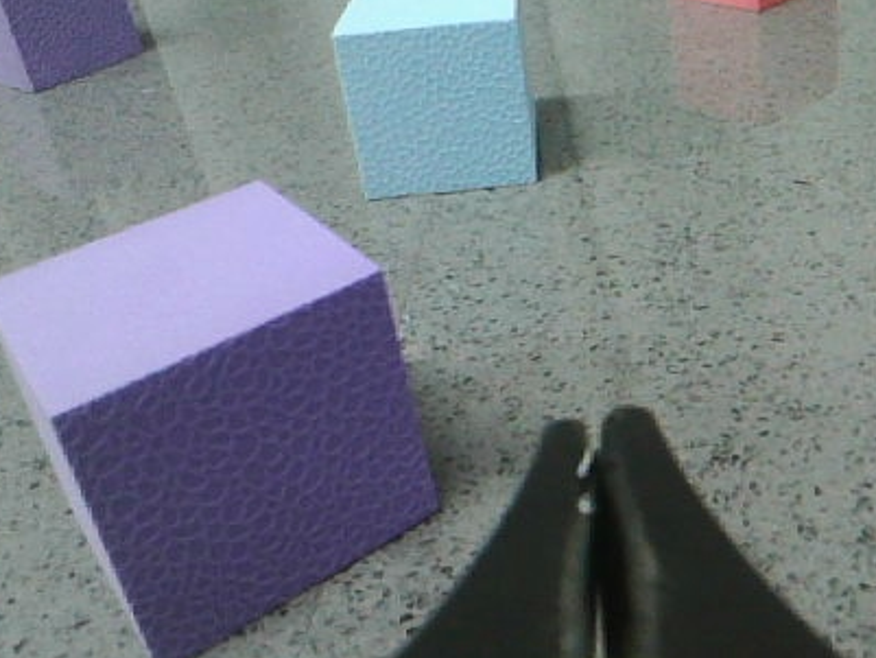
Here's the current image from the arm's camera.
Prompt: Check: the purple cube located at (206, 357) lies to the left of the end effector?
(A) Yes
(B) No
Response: A

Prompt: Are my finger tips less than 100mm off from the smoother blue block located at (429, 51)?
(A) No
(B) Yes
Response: A

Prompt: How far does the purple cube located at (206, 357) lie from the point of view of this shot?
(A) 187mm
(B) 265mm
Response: A

